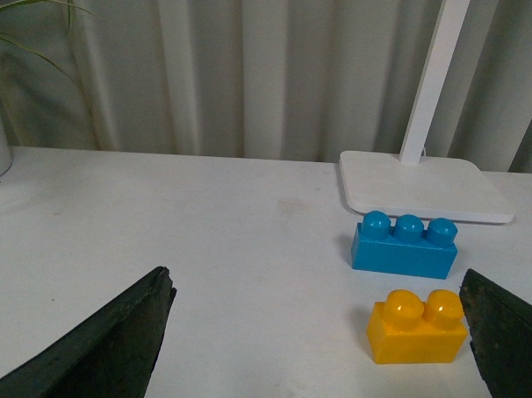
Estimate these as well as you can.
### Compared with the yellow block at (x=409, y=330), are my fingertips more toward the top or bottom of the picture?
The fingertips are nearer the top of the picture than the yellow block at (x=409, y=330).

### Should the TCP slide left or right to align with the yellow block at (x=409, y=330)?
Right, as far as I can tell.

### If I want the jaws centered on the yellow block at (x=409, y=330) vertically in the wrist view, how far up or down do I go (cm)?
About 13.1 centimeters down.

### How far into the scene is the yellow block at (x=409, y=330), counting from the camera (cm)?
The camera is 25.1 centimeters from the yellow block at (x=409, y=330).

